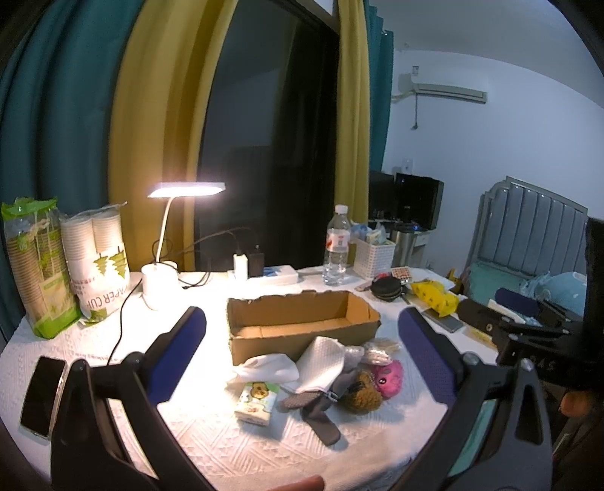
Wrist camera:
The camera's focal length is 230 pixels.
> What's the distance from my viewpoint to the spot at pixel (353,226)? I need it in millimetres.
About 743 mm.
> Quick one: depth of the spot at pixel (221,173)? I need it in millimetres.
About 896 mm.
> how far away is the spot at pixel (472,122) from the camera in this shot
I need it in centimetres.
About 155.4 cm.
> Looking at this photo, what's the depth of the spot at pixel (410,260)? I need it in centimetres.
About 195.2 cm.
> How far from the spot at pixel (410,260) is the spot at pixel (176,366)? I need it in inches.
About 85.1 in.
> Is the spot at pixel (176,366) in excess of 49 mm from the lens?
Yes.
